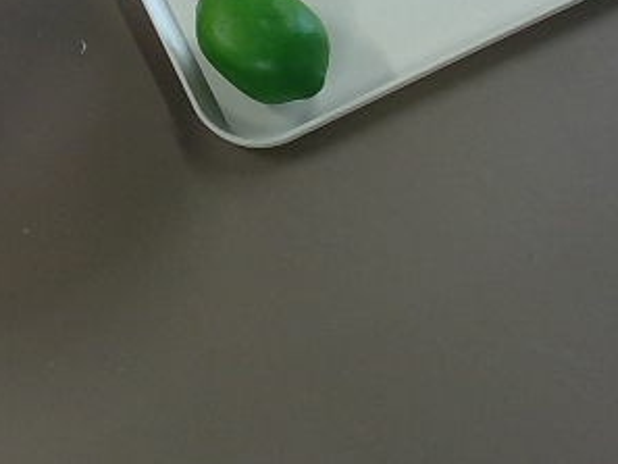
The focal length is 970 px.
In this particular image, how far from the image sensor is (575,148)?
44.7 cm

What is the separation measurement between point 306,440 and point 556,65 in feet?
0.69

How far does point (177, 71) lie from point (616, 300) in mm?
226

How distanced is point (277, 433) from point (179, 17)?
0.21m

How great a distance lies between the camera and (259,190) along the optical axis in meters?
0.45

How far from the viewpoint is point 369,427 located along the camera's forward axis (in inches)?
16.40

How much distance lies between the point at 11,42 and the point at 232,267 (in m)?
0.17

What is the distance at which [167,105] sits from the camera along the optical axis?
470 millimetres

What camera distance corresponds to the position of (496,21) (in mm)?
467

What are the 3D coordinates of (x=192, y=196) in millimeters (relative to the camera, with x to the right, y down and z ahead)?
(-55, -17, 455)

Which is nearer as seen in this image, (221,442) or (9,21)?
(221,442)

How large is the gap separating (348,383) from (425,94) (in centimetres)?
14.3

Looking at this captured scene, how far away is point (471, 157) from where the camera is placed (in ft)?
1.48

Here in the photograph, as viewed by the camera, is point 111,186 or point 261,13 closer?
point 261,13

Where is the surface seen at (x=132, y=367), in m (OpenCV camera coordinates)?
(-0.079, 0.060, 0.432)

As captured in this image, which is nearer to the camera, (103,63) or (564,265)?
(564,265)

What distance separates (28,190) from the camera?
1.518 ft

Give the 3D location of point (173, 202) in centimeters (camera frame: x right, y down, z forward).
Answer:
(-6.4, -1.4, 45.4)

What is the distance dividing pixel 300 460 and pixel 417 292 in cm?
8.9

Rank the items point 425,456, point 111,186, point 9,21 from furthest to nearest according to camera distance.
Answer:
1. point 9,21
2. point 111,186
3. point 425,456

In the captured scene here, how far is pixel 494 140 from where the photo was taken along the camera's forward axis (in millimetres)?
452

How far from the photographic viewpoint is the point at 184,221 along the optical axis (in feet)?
1.48

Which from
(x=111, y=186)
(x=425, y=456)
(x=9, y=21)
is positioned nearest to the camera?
(x=425, y=456)
